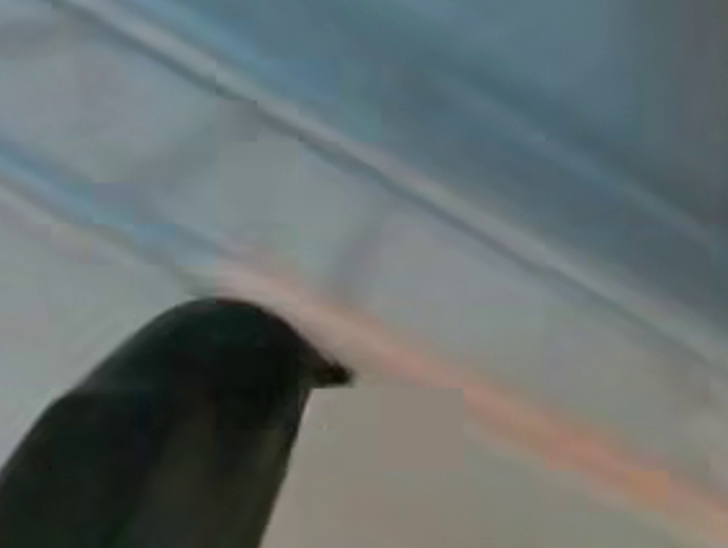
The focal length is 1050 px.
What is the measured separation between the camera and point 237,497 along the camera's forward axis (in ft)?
0.286

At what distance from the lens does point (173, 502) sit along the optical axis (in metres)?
0.074

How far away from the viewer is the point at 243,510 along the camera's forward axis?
8.9 cm

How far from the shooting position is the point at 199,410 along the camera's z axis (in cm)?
8.1

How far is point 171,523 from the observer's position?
74 millimetres

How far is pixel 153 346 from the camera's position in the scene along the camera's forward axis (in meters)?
0.087

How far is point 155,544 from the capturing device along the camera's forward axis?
7.2 centimetres
